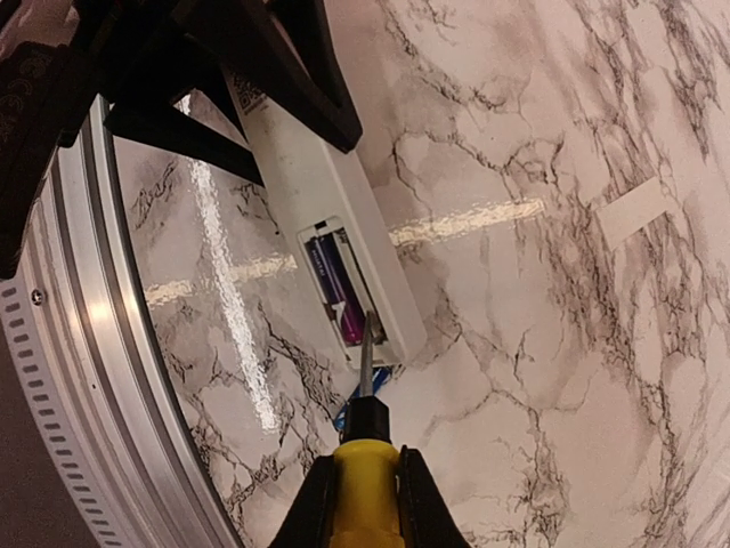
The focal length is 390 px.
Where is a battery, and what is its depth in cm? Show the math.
Pixel: (323, 251)
Edges: (325, 295), (352, 284)
Apparent size = sqrt((352 - 325)**2 + (295 - 284)**2) = 29 px
Physical size ~ 1.2 cm
Distance from the camera = focal length * physical size / apparent size = 390 * 1.2 / 29 = 16.1 cm
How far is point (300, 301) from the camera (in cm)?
20.1
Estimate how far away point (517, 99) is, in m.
0.193
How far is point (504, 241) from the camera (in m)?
0.201
